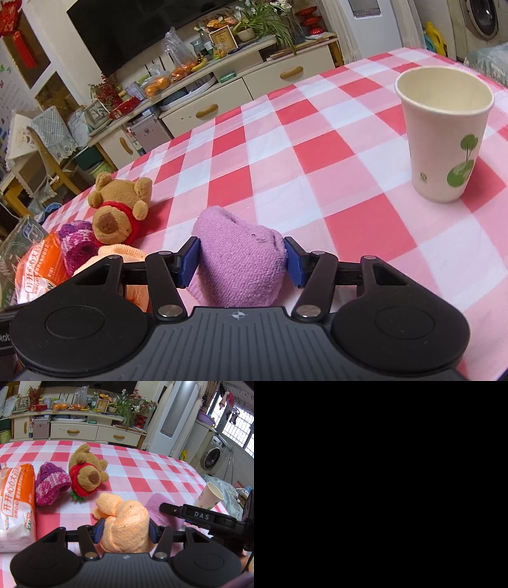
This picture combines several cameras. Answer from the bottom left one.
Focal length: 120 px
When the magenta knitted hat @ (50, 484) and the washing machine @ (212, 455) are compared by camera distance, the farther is the washing machine.
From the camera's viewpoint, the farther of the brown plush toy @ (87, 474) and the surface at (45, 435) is the surface at (45, 435).
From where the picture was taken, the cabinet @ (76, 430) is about 990 millimetres away.
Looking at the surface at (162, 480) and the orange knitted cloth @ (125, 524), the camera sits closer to the orange knitted cloth @ (125, 524).
